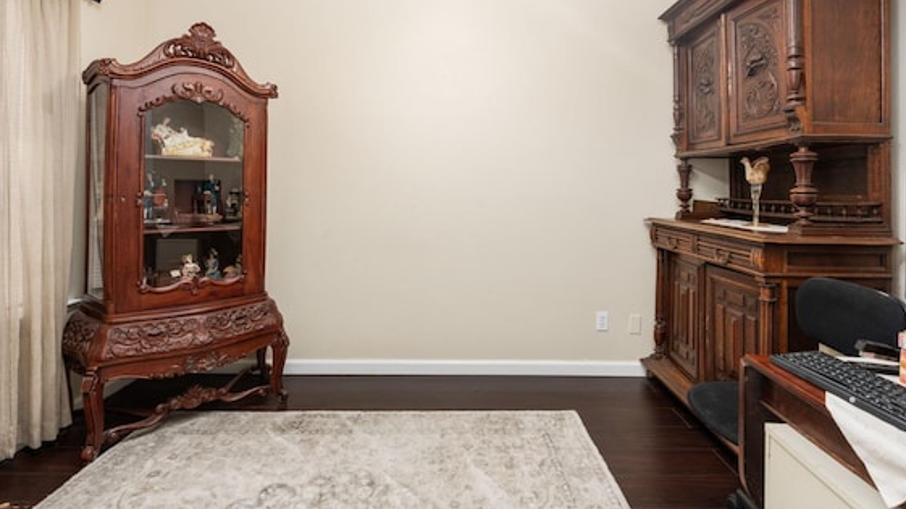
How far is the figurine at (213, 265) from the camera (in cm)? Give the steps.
Endpoints: (212, 248), (212, 279)
Real size ≈ 16.8 cm
Size in pixels = 279 - 248 = 31 px
Focal length ≈ 460 px
Depth = focal length × real size / size in pixels = 460 × 16.8 / 31 = 249.3 cm
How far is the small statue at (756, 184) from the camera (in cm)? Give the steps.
Endpoints: (746, 156), (758, 226)
Real size ≈ 36.0 cm
Size in pixels = √((758 - 746)² + (226 - 156)²) = 71 px
Depth = focal length × real size / size in pixels = 460 × 36.0 / 71 = 233.2 cm
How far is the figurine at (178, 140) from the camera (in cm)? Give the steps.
Endpoints: (152, 127), (210, 157)
Real size ≈ 34.4 cm
Size in pixels = √((210 - 152)² + (157 - 127)²) = 65 px
Depth = focal length × real size / size in pixels = 460 × 34.4 / 65 = 243.4 cm
